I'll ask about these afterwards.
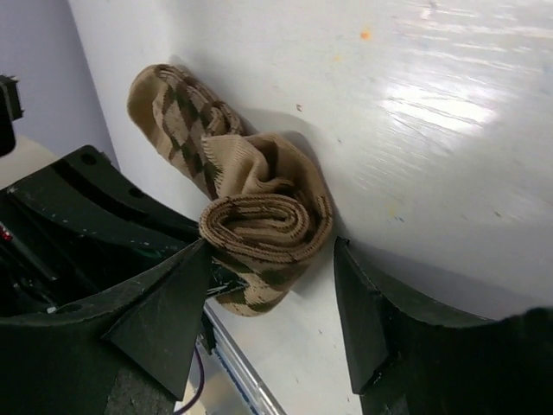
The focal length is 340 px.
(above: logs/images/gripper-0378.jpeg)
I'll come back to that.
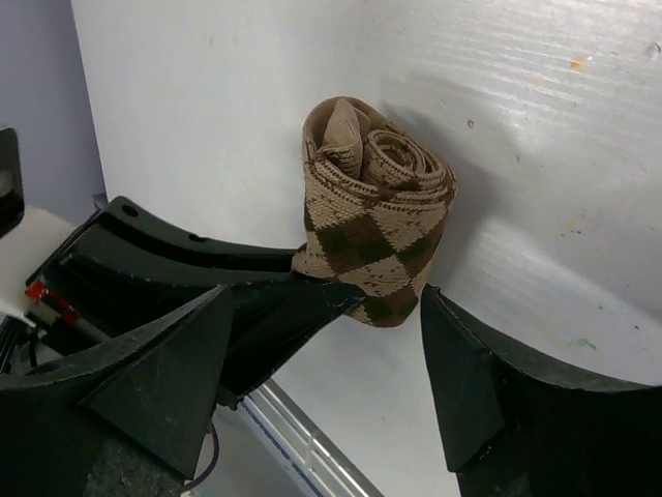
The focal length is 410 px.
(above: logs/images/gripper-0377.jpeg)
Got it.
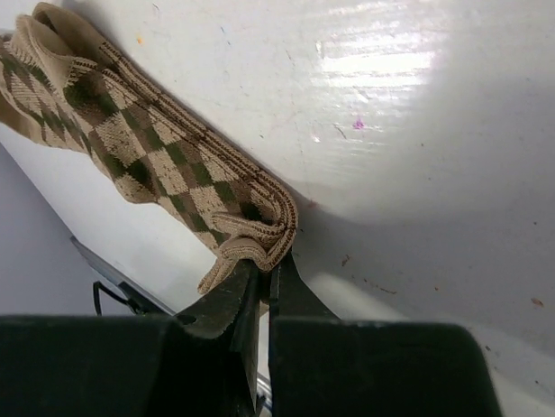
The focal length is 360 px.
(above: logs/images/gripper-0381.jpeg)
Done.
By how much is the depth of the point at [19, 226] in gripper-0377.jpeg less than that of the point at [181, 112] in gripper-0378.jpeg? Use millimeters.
35 millimeters
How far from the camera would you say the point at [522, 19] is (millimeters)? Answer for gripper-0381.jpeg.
About 60 millimeters
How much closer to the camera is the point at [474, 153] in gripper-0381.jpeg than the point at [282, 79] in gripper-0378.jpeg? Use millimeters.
62 millimeters
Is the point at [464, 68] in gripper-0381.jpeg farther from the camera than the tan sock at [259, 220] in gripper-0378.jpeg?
No
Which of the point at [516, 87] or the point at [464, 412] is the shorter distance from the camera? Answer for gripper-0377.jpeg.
The point at [464, 412]
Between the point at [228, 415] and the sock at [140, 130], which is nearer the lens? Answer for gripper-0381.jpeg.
The point at [228, 415]
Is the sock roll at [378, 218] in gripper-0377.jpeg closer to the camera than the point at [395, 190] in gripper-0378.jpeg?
No
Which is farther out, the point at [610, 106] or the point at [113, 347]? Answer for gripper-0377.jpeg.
The point at [610, 106]
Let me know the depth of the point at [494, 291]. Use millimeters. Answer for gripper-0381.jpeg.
About 99 millimeters
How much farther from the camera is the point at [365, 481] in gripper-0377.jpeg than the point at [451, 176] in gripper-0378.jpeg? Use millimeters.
228 millimeters
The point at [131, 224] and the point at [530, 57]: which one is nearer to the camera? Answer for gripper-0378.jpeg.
The point at [530, 57]
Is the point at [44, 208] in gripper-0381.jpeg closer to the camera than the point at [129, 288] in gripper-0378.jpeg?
No
